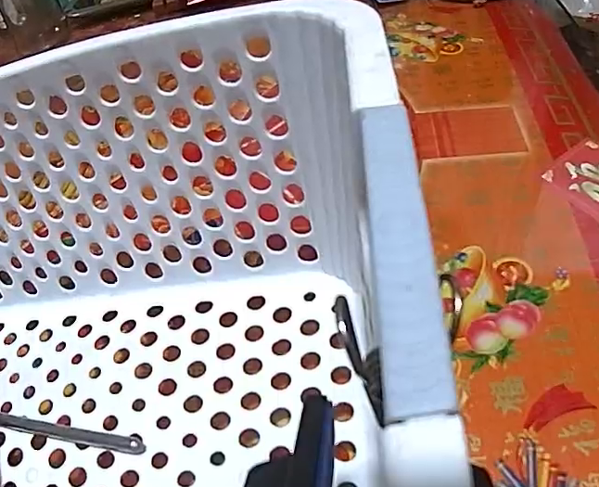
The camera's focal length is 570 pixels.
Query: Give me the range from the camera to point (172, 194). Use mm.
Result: 220 mm
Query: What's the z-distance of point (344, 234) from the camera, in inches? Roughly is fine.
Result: 8 in
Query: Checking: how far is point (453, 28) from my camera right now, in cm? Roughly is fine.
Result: 40 cm
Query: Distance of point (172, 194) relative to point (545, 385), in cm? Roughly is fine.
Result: 16 cm
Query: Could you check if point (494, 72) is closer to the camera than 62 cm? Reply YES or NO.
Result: YES
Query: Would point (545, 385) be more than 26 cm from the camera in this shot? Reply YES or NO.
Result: NO
